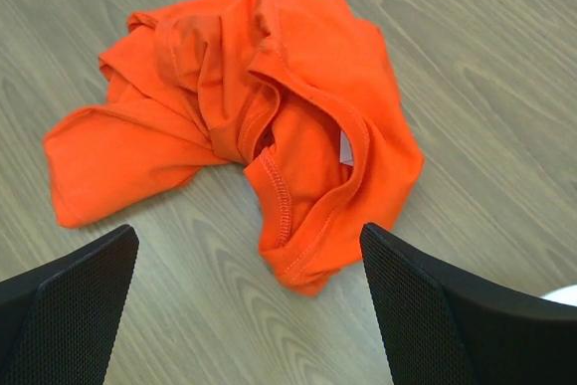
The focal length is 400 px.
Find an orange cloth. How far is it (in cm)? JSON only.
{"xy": [269, 35], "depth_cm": 28.9}
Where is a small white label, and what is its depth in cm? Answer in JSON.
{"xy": [345, 149], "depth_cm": 30.3}
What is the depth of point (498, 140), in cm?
34.2
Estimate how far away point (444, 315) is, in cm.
8.3
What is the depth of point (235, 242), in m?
0.34
